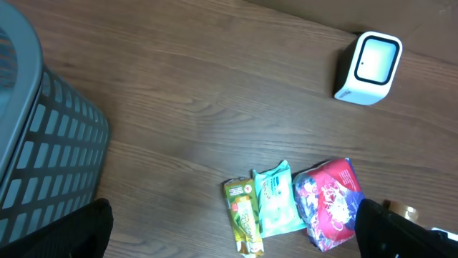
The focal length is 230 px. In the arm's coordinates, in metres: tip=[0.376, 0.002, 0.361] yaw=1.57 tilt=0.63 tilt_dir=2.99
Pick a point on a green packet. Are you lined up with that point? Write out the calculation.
Green packet: at (239, 186)
Spot straight below the gripper: (209, 178)
Offset right in the picture ~ 0.053 m
Offset up in the picture ~ -0.013 m
Picture right, in the arm's axes = (cos(yaw), sin(yaw)) = (cos(1.57), sin(1.57)) = (0.001, 1.000)
Picture up, in the arm's axes = (-sin(yaw), cos(yaw)) = (-1.000, 0.001)
Move = offset right * picture right + offset up * picture up = 0.053 * (0.001, 1.000) + (-0.013) * (-1.000, 0.001) = (0.013, 0.053) m
New position = tip + move = (0.376, 0.002) + (0.013, 0.053) = (0.389, 0.055) m
Length of the move = sqrt(0.013**2 + 0.053**2) = 0.055 m
Lined up (within 0.02 m)? 0.055 >= 0.02, so no
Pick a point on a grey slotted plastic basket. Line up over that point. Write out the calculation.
Grey slotted plastic basket: at (54, 135)
Spot straight below the gripper: (209, 178)
Offset right in the picture ~ -0.175 m
Offset up in the picture ~ 0.052 m
Picture right, in the arm's axes = (cos(yaw), sin(yaw)) = (cos(1.57), sin(1.57)) = (0.001, 1.000)
Picture up, in the arm's axes = (-sin(yaw), cos(yaw)) = (-1.000, 0.001)
Move = offset right * picture right + offset up * picture up = -0.175 * (0.001, 1.000) + 0.052 * (-1.000, 0.001) = (-0.052, -0.175) m
New position = tip + move = (0.376, 0.002) + (-0.052, -0.175) = (0.324, -0.173) m
Length of the move = sqrt((-0.052)**2 + (-0.175)**2) = 0.183 m
Already lined up (within 0.02 m)? 0.183 >= 0.02, so no
